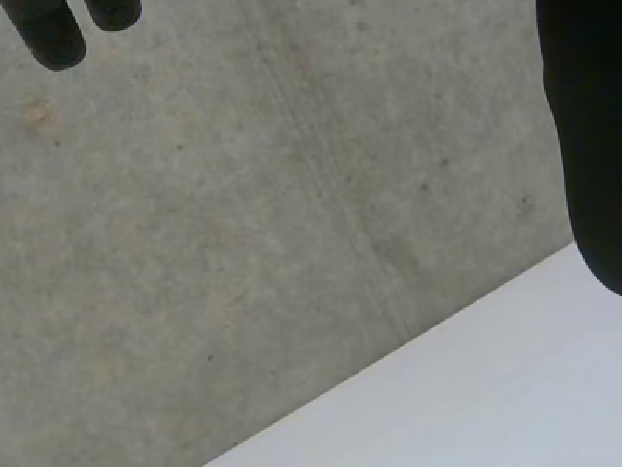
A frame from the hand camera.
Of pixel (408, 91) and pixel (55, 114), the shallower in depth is pixel (55, 114).
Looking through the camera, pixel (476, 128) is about 736 mm away.
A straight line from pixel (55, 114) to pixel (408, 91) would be 389 mm long.
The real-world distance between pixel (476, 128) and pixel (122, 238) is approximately 431 mm.
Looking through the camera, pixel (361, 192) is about 702 mm away.
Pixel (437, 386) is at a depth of 612 mm.
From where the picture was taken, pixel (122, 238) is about 633 mm away.
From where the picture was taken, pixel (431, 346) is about 694 mm away.
